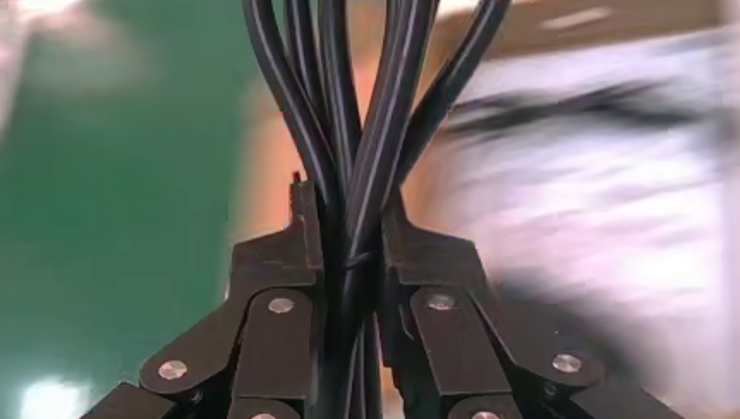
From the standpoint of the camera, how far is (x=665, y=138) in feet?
1.476

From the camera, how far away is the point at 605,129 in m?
0.463

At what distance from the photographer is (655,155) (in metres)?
0.449

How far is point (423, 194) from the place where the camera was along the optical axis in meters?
0.497

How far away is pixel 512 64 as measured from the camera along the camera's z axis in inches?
19.50

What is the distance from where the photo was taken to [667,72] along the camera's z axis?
0.463 meters

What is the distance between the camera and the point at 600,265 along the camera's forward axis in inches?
17.28

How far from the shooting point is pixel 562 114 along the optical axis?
0.476m
